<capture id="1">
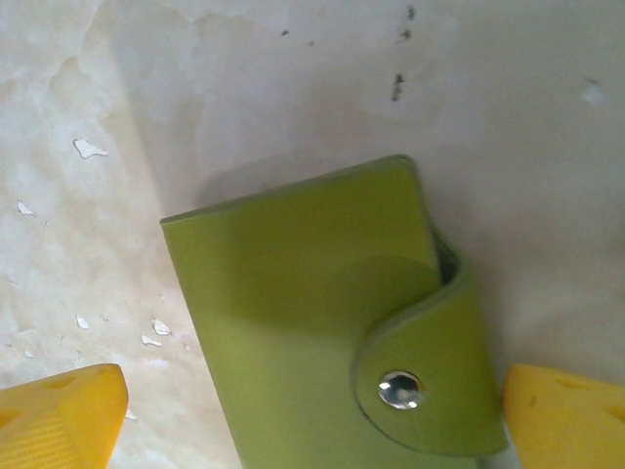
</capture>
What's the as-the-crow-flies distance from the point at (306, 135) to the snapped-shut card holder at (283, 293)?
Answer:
about 4.3 cm
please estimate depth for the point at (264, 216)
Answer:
about 9.2 cm
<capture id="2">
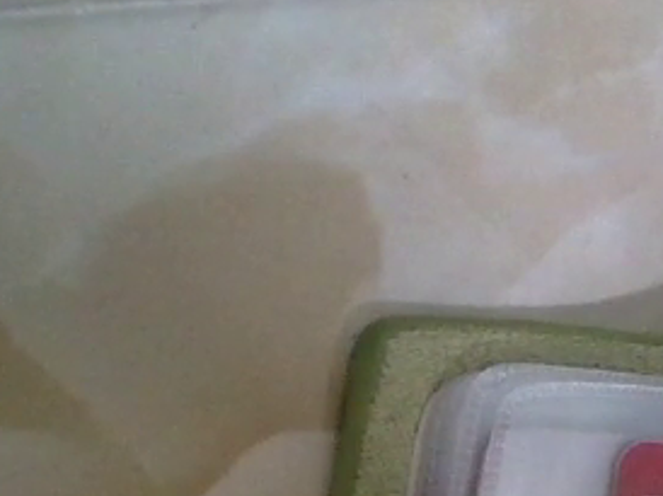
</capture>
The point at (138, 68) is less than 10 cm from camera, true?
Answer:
yes
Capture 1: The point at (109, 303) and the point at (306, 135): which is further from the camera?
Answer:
the point at (109, 303)
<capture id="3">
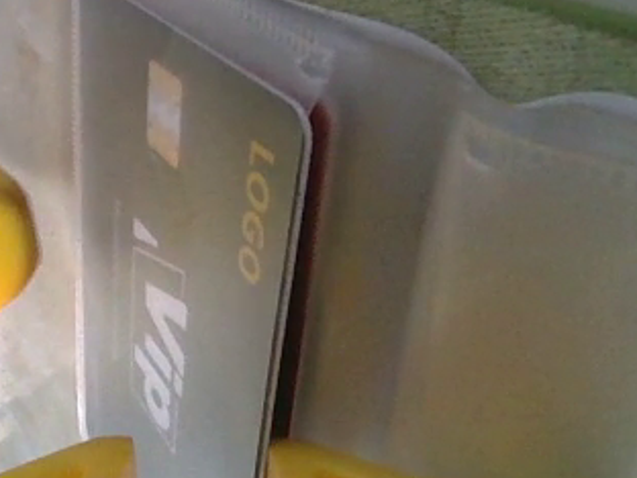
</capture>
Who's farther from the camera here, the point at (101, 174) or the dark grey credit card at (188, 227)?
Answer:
the point at (101, 174)
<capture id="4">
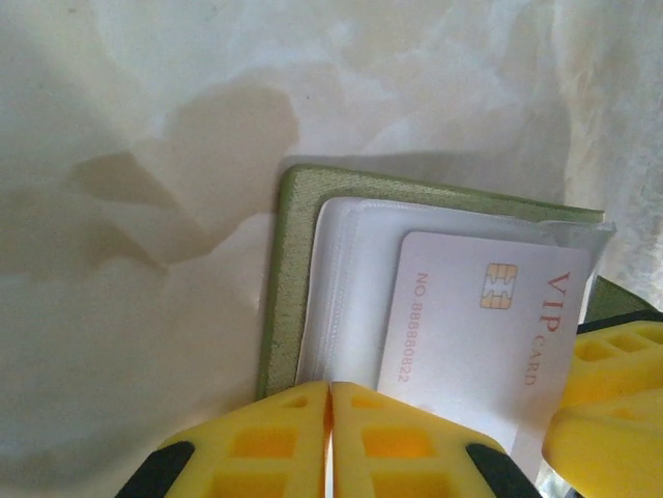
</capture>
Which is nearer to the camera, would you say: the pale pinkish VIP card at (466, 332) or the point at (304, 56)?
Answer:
the point at (304, 56)
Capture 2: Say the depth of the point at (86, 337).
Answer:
about 7.1 cm
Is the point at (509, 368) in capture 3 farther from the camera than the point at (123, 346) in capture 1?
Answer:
no
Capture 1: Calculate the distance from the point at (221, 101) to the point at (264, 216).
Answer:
about 4.3 cm
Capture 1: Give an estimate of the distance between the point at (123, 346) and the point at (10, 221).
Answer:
about 7.8 cm
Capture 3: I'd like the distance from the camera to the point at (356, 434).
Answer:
about 9.9 cm
